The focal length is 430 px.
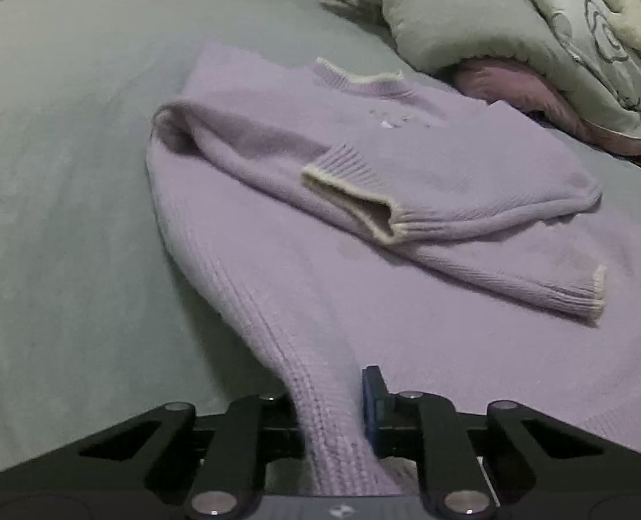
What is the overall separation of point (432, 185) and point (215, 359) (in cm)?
17.7

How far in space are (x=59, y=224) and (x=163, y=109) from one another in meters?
0.10

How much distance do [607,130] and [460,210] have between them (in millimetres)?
614

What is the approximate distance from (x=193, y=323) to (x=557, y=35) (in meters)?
0.71

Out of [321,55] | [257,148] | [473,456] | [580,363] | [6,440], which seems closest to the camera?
[473,456]

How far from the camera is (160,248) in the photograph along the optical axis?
0.706ft

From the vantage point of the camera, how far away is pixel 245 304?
0.14 m

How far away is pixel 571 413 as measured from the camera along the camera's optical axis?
6.58 inches

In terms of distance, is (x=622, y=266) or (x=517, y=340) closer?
(x=517, y=340)

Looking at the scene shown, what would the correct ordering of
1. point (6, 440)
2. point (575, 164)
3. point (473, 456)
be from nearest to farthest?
point (473, 456) < point (6, 440) < point (575, 164)

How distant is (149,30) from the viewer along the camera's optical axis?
0.54 meters

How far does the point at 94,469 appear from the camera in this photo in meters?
0.06

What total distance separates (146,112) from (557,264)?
33.4 centimetres

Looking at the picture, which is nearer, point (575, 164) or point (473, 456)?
point (473, 456)

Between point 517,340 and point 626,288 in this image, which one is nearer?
point 517,340

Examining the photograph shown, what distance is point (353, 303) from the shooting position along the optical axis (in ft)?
0.65

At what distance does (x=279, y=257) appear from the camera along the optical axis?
18.7 centimetres

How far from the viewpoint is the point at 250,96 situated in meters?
0.29

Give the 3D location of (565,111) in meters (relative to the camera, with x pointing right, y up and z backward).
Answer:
(0.411, 0.257, -0.619)

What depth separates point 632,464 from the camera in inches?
2.23

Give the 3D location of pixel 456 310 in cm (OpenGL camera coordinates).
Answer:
(6.9, -2.5, -21.2)

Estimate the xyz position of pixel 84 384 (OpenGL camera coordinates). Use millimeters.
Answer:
(-94, -48, -148)

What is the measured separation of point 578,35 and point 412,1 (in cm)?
30.1
